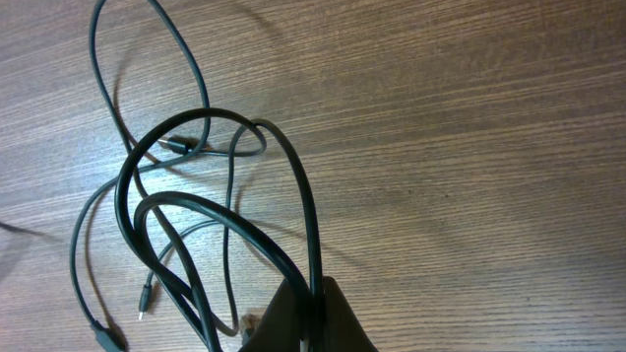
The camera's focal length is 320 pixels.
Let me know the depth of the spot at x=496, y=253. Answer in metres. Roughly 0.202 m
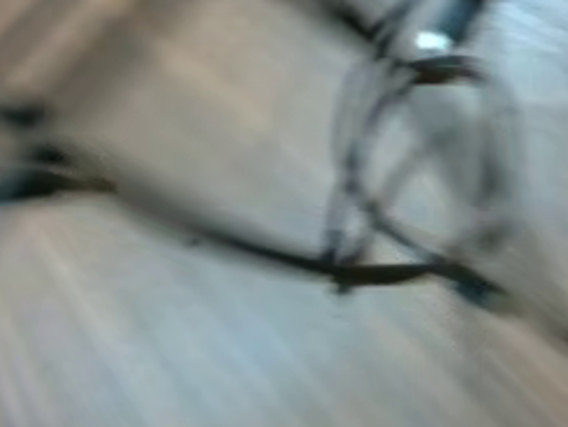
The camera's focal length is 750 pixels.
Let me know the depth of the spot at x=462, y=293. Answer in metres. Roughly 0.277 m
